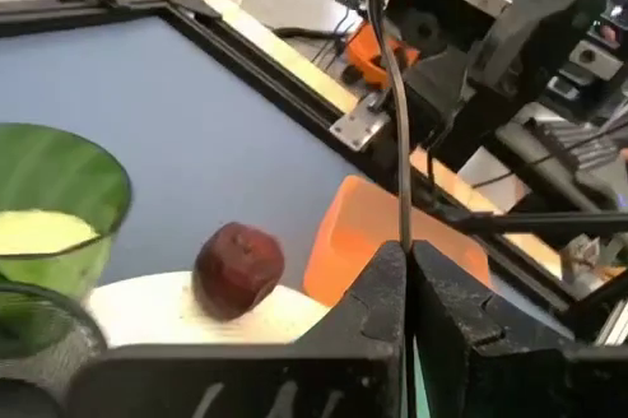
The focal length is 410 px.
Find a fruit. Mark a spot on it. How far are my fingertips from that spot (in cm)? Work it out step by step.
Where the fingertips would meet: at (407, 264), depth ≈ 11.0 cm
Fruit: at (240, 260), depth ≈ 28.1 cm
Ahead = object depth - fingertip depth = 28.1 - 11.0 = 17.1 cm
Right of the fingertips ≈ -9.8 cm
Down from the fingertips ≈ 2.7 cm
Total distance = sqrt(ahead^2 + right^2 + down^2) = sqrt(17.1^2 + (-9.8)^2 + 2.7^2) = 19.9 cm
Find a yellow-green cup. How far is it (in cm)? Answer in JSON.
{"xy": [32, 167], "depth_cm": 21.4}
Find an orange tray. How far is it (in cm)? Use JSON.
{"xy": [358, 226], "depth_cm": 45.4}
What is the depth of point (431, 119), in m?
0.526
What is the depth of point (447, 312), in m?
0.068
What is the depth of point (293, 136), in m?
0.538
